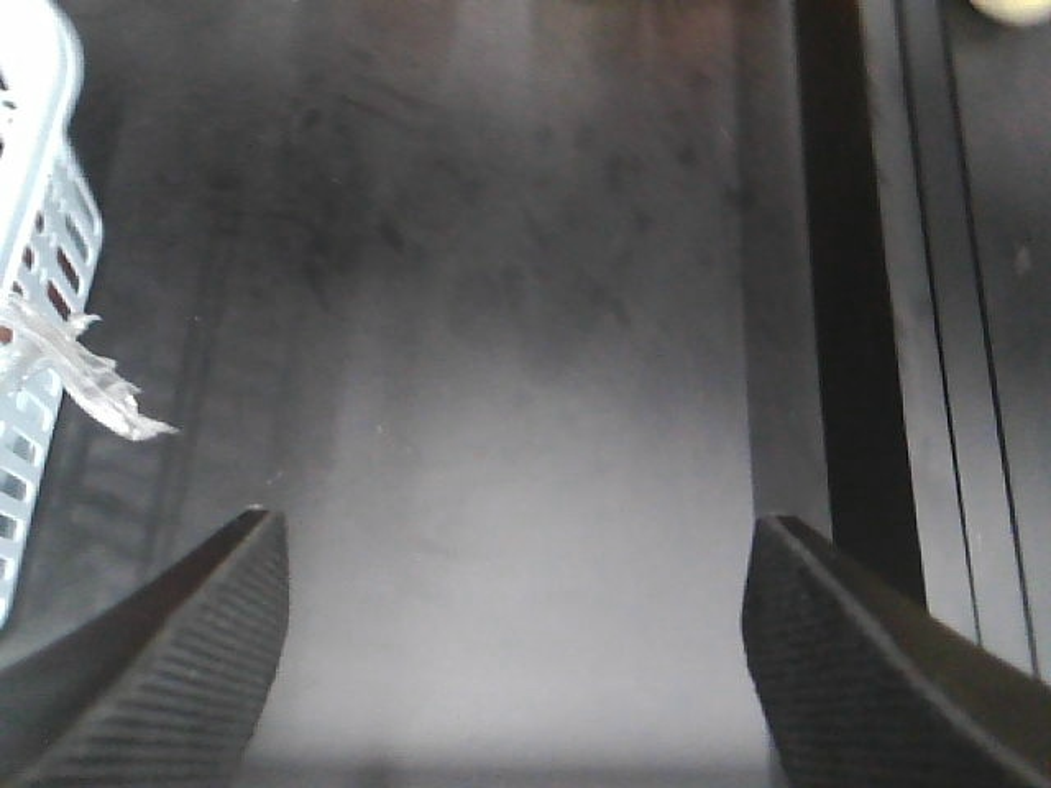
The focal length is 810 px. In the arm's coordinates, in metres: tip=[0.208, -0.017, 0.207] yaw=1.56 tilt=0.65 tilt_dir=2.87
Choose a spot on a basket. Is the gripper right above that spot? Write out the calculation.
Basket: at (30, 204)
Spot straight below the gripper: (394, 574)
Offset right in the image: about -0.139 m
Offset up in the image: about 0.123 m
Image right, in the arm's axes = (cos(yaw), sin(yaw)) = (cos(1.56), sin(1.56)) = (0.011, 1.000)
Image up, in the arm's axes = (-sin(yaw), cos(yaw)) = (-1.000, 0.011)
Move = offset right * image right + offset up * image up = -0.139 * (0.011, 1.000) + 0.123 * (-1.000, 0.011) = (-0.125, -0.138) m
Target = tip + move = (0.208, -0.017) + (-0.125, -0.138) = (0.083, -0.155) m
Distance to move = sqrt((-0.125)^2 + (-0.138)^2) = 0.186 m
Lined up (within 0.02 m)? 0.186 >= 0.02, so no
